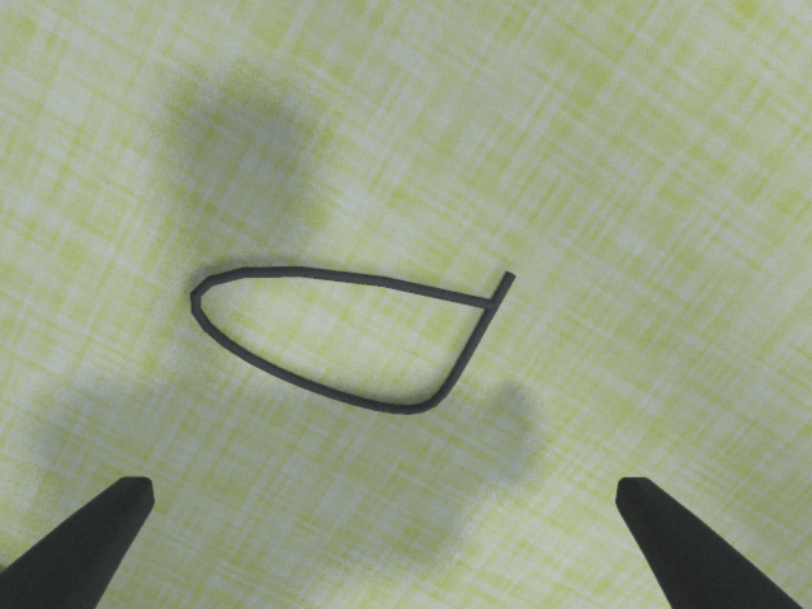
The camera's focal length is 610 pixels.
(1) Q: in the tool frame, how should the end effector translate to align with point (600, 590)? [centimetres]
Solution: right: 7 and down: 9
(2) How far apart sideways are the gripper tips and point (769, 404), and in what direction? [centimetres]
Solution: right: 12
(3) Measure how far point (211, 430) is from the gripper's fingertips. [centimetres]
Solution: 10
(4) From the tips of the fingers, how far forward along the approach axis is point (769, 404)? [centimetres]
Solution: 7
